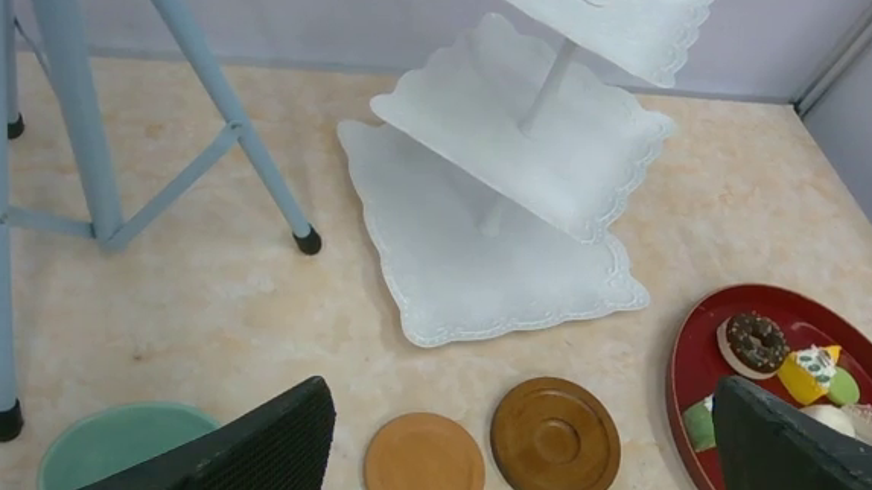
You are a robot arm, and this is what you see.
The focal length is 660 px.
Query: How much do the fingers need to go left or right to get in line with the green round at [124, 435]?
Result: 237 mm to the left, roughly.
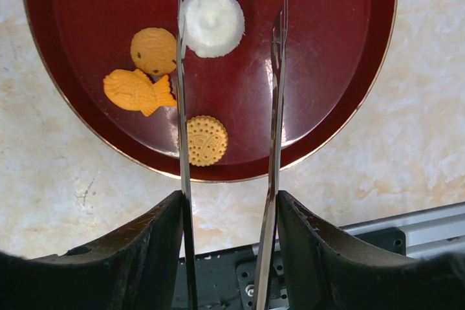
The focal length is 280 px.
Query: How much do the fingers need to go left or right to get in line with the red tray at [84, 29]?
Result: 130 mm to the left, roughly.
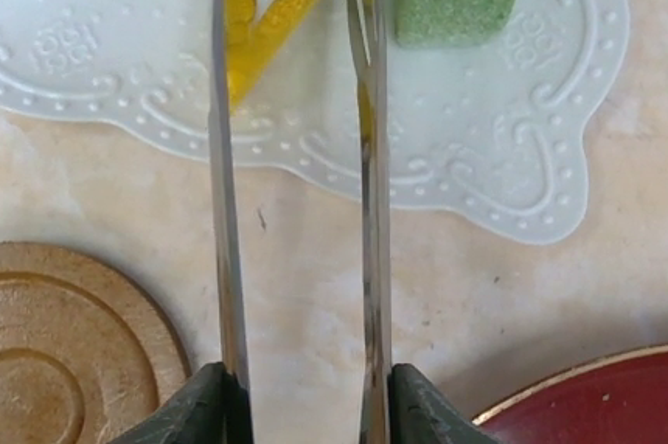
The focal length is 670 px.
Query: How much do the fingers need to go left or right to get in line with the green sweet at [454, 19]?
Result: 42 mm to the right, roughly.
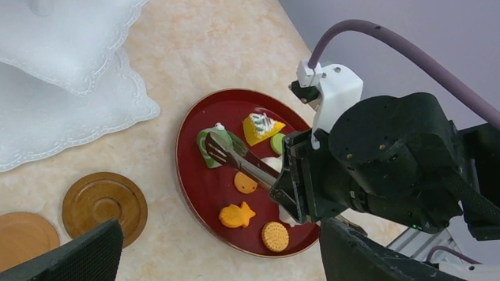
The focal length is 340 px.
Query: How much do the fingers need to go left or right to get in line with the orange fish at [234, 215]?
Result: 21 mm to the right, roughly.
